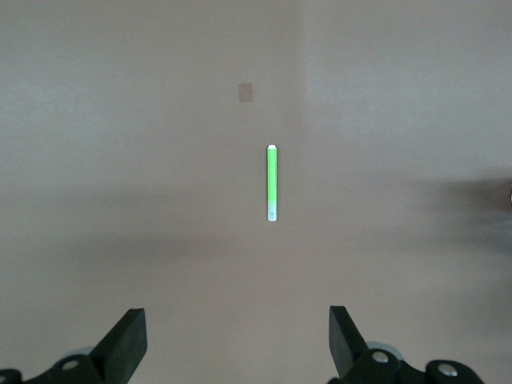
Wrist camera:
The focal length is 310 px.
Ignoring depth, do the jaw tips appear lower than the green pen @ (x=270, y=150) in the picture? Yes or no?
yes
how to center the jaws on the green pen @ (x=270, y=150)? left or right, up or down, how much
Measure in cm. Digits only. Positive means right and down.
3.1, -10.7
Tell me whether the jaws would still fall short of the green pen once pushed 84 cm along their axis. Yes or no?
no
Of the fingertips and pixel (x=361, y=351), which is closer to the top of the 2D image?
the fingertips
